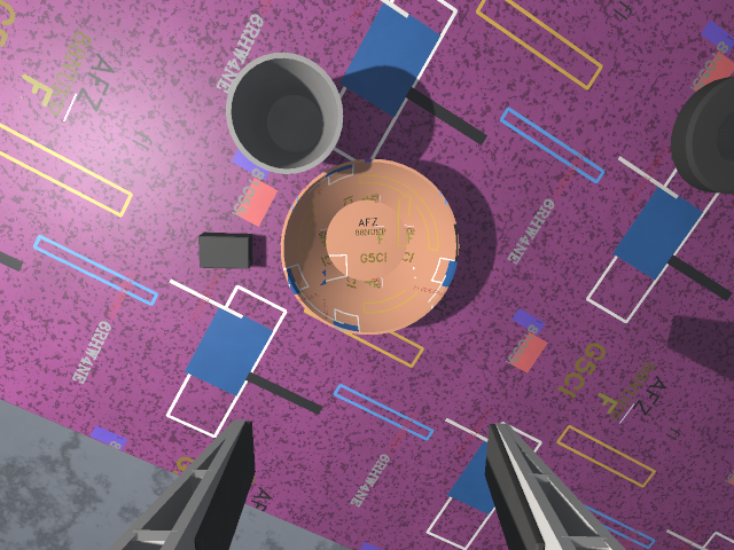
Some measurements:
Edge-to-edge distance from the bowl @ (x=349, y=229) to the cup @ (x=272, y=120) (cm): 1.1
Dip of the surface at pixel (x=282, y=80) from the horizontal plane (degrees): 83
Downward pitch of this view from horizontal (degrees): 76
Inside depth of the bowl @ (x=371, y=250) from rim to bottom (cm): 4.0
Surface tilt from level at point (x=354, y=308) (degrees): 53
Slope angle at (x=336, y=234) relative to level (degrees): 0
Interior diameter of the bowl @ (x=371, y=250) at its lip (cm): 12.3
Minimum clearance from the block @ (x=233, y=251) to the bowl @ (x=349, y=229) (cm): 3.8
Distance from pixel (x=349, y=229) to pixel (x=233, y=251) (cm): 8.9
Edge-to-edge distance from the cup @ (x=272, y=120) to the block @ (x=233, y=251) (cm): 6.4
